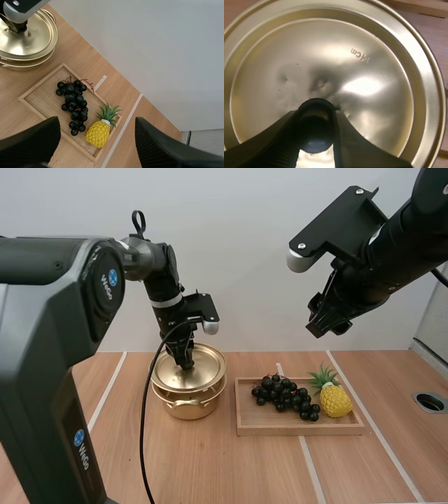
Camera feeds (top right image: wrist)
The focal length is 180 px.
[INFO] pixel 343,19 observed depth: 13.0 centimetres
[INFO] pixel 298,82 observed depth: 13.9 centimetres
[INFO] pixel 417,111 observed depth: 14.0 centimetres
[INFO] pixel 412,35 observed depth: 12.5 centimetres
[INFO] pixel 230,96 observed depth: 14.0 centimetres
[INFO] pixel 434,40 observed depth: 20.4 centimetres
